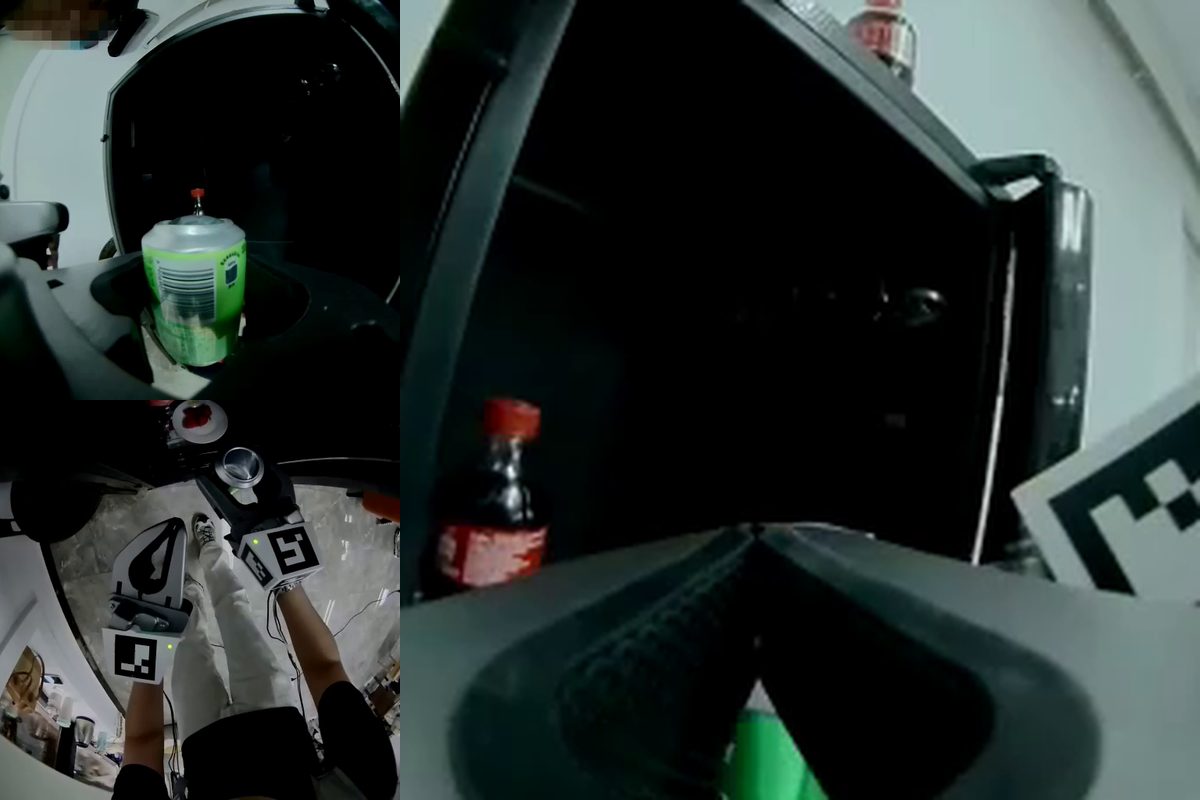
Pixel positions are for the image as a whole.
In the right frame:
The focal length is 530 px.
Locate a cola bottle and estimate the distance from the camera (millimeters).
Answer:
(486, 510), 250 millimeters

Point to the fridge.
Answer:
(703, 293)

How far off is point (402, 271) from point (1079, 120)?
230.1 centimetres

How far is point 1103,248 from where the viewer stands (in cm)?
198.4

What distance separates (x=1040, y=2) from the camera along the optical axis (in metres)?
1.552

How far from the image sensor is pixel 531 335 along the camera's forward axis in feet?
1.403

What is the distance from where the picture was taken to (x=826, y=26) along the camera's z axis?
211mm

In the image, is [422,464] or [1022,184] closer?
[422,464]

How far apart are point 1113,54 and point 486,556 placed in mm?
3070

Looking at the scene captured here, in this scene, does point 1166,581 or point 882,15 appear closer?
point 1166,581

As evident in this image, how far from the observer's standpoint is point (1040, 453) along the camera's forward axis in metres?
0.346

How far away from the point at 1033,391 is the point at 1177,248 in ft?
11.369

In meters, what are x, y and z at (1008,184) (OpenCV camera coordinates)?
(0.160, -0.155, 0.364)

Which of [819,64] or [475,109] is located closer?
[475,109]

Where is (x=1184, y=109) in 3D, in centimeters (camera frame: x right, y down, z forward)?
(229.3, -152.4, 243.7)

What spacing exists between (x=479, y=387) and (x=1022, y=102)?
1.740m

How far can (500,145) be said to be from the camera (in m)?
0.120

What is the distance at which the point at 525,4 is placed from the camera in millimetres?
114

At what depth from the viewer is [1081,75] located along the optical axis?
180.3 centimetres
